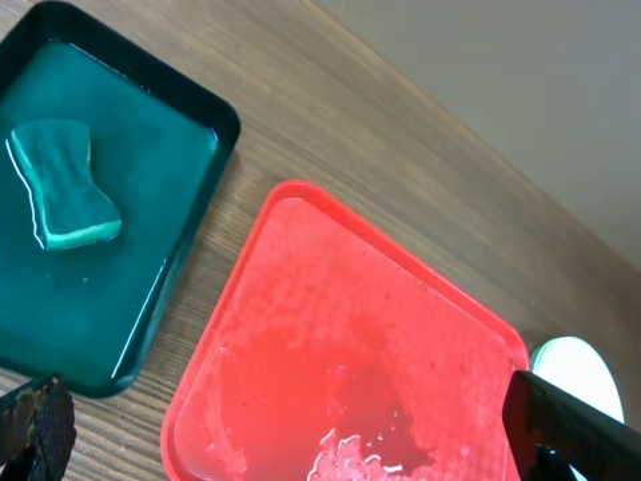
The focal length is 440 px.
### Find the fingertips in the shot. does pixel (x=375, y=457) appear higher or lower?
lower

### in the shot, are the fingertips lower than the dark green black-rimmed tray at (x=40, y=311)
yes

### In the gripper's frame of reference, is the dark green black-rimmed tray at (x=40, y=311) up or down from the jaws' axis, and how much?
down 10.7 cm

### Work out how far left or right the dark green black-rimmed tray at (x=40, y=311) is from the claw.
left 17.7 cm

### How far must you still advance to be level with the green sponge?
roughly 21.6 cm

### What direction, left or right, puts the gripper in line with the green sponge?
left

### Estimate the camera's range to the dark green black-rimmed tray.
roughly 30.7 cm

